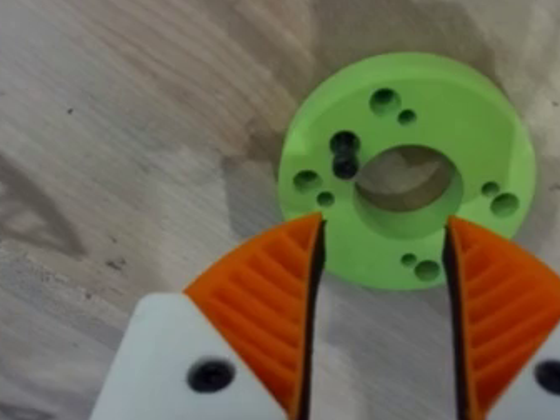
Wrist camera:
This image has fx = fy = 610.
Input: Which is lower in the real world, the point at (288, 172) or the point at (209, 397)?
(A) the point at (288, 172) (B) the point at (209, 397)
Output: (A)
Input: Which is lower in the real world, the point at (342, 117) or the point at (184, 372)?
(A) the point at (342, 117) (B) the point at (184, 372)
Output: (A)
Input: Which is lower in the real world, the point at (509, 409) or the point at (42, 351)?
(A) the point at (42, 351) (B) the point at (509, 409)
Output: (A)
